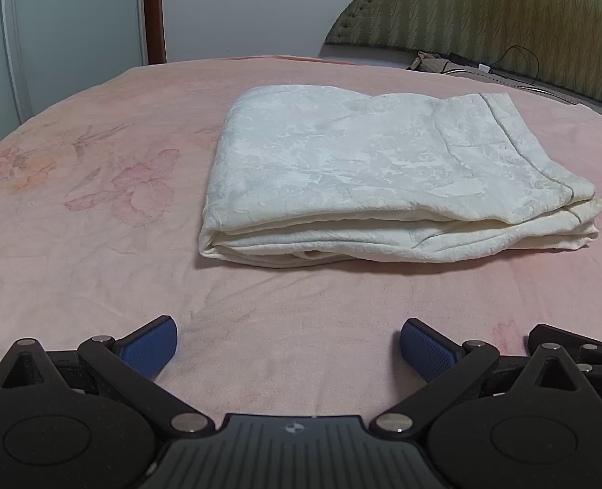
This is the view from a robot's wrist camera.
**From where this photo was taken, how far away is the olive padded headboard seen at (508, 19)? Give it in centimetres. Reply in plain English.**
That's 103.9 cm.

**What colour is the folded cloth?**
The folded cloth is white.

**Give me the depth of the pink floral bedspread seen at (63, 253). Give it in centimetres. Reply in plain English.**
Close to 16.3 cm.

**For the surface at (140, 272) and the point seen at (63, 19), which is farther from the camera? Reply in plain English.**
The point seen at (63, 19), by depth.

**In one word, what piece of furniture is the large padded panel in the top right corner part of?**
Bed

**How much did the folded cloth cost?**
Can't tell from the photo.

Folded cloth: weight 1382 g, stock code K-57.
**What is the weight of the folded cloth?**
1382 g

